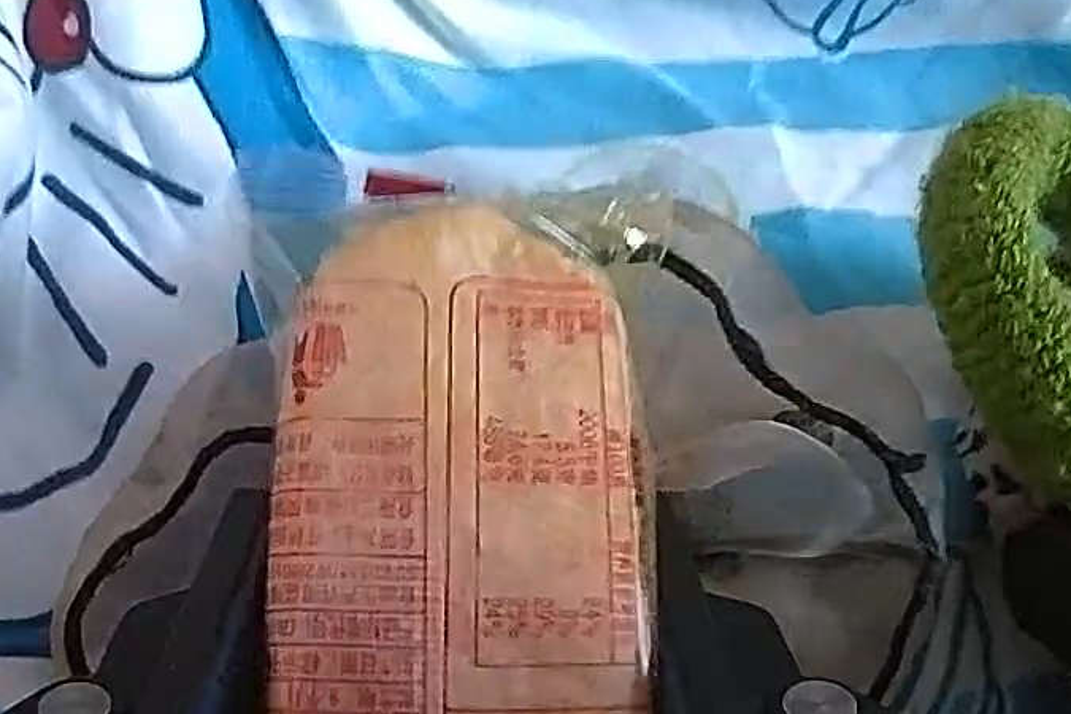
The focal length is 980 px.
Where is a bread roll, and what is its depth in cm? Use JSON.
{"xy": [456, 527], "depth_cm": 9.4}
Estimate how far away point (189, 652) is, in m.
0.085
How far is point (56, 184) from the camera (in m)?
0.164
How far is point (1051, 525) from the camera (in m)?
0.103
